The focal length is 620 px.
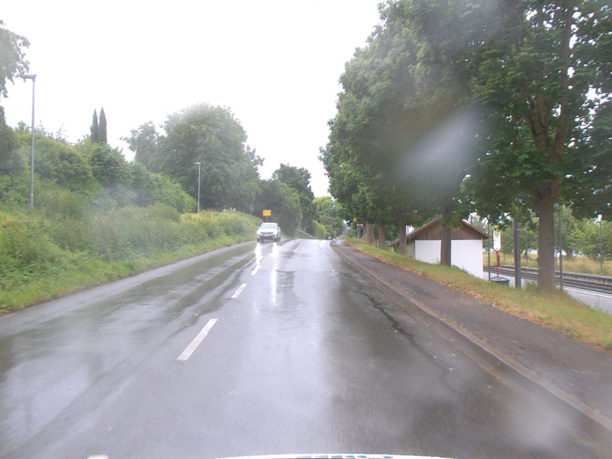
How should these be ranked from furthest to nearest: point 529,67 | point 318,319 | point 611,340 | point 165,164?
1. point 165,164
2. point 529,67
3. point 318,319
4. point 611,340

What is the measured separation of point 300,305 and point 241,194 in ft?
206

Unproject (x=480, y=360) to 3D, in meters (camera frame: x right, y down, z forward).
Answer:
(2.08, 1.49, 7.35)

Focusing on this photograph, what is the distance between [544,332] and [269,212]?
65.0 m

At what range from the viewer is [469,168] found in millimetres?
13754

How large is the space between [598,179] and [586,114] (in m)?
3.96

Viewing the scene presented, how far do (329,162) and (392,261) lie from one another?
2755 cm

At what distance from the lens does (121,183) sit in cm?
4540

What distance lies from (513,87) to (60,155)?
107 ft

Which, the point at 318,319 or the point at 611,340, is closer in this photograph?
the point at 611,340

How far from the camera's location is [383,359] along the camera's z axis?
7287 mm

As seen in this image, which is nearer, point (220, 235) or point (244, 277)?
point (244, 277)

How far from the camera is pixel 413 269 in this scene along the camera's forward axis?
20.2m

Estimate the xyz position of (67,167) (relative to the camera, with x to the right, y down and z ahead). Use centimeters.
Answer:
(-1432, -355, 3716)

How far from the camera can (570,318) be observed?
879 centimetres

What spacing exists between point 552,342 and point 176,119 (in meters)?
67.9

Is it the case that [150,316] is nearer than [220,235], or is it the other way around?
[150,316]

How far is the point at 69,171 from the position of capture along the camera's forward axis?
124 ft

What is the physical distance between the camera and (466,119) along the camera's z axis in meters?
13.2

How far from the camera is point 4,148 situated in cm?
2236

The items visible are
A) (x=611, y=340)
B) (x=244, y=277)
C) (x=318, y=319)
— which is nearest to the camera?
(x=611, y=340)

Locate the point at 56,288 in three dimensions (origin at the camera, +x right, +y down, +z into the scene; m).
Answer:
(-5.13, 1.16, 12.74)

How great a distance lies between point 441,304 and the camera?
11.7m
